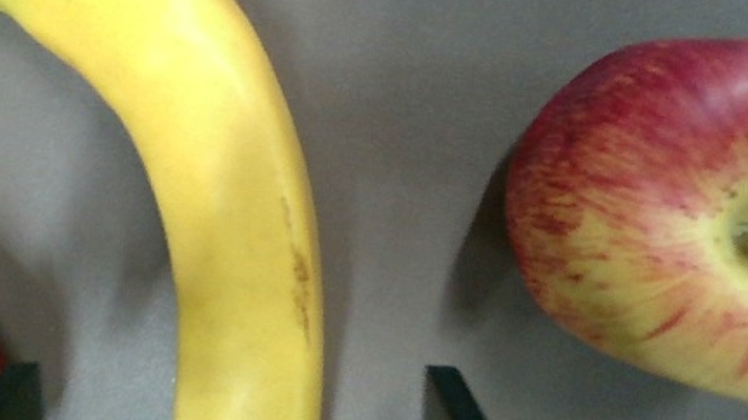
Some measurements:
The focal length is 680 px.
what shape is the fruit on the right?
It's roundish.
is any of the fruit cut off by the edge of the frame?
Yes, some of it runs past the edge of the frame.
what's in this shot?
A yellow banana and a red and yellow apple sit on a plain grey surface, with dark gripper tips at the bottom edge.
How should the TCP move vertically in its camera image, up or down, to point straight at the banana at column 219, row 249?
up
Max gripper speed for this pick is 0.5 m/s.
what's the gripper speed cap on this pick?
It's capped at 0.5 m/s.
